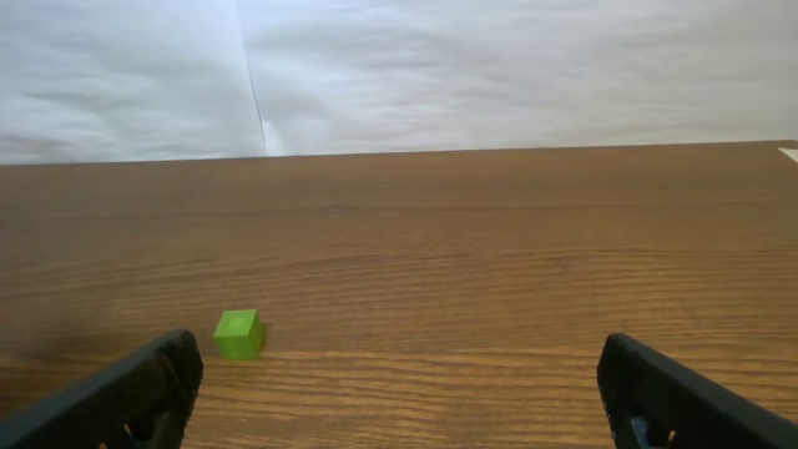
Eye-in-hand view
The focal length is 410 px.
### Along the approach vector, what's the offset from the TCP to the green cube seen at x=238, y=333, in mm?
~157mm

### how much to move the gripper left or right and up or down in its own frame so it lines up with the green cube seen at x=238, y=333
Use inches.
4.8in left; 5.6in down

